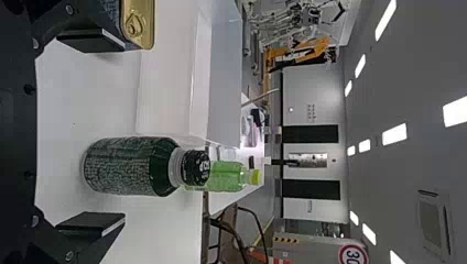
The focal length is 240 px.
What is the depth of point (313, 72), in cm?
751.4
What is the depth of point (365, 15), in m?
5.78
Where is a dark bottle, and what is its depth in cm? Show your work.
Position in the image: (133, 166)
Opposite edges: (83, 167), (209, 167)
Span in pixels = 209 - 83 = 126 px
Actual span ≈ 13.6 cm
Depth = focal length * actual span / span in pixels = 240 * 13.6 / 126 = 25.9 cm
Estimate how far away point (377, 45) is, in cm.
514.5
